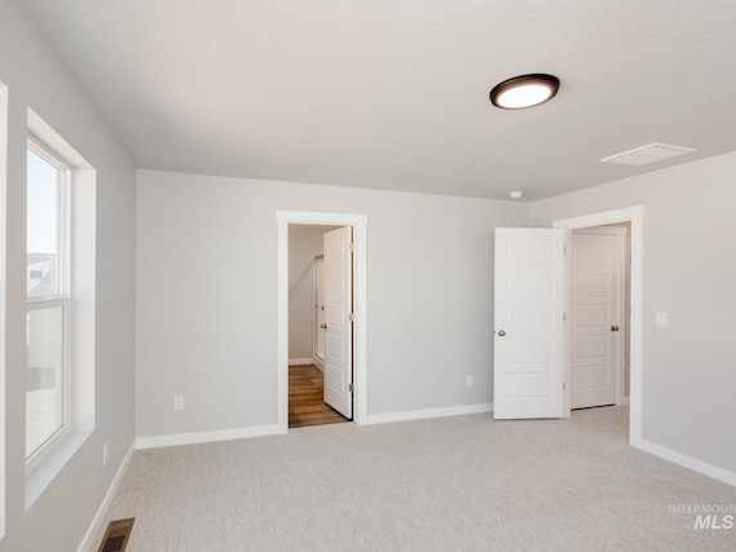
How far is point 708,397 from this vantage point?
337cm

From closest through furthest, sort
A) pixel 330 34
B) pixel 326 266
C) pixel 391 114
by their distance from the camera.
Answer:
1. pixel 330 34
2. pixel 391 114
3. pixel 326 266

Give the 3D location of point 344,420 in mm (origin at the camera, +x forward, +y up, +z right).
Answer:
(4466, -1484, -243)

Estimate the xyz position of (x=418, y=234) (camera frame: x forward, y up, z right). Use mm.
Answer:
(4619, 436, 525)

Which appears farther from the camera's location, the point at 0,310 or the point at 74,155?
the point at 74,155

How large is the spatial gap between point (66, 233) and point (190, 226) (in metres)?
1.58

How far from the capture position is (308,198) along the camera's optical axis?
164 inches

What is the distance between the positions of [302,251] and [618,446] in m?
5.33

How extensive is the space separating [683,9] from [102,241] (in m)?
2.90

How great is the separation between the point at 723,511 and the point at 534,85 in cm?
283

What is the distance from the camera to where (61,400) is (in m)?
2.18

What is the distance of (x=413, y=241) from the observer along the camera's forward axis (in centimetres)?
459

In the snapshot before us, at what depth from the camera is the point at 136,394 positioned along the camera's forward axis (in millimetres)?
3597

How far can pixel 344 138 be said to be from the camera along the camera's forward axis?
2.88 metres

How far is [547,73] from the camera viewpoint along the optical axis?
1.99m

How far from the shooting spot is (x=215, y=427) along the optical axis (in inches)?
151

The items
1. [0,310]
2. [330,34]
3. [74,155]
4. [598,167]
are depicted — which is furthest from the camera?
[598,167]

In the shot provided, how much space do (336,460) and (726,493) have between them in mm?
2692

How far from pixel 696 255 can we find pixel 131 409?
461 centimetres

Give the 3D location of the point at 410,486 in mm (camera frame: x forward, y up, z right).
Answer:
(3013, -1448, 290)

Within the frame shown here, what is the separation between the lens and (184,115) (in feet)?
8.04

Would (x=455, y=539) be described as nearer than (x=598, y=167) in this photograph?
Yes

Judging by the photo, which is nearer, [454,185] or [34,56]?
[34,56]
